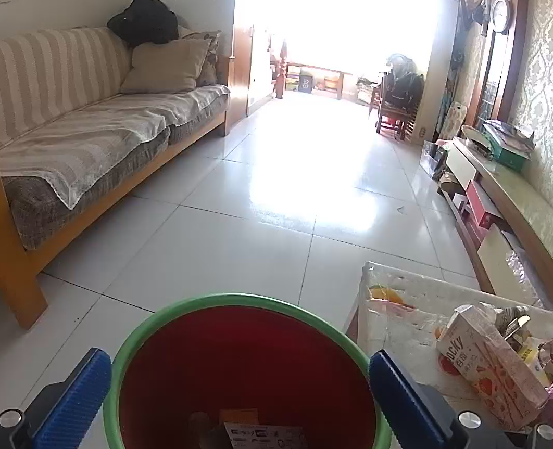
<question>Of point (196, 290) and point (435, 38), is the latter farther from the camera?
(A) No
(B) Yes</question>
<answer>(B) Yes</answer>
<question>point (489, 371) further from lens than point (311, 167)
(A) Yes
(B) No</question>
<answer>(B) No</answer>
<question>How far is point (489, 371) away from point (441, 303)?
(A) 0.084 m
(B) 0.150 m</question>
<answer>(B) 0.150 m</answer>
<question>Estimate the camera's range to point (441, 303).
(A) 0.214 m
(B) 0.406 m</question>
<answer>(B) 0.406 m</answer>
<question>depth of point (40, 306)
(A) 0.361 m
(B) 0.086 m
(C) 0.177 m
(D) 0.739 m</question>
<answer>(D) 0.739 m</answer>
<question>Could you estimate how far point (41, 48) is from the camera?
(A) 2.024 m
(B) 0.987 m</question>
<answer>(B) 0.987 m</answer>
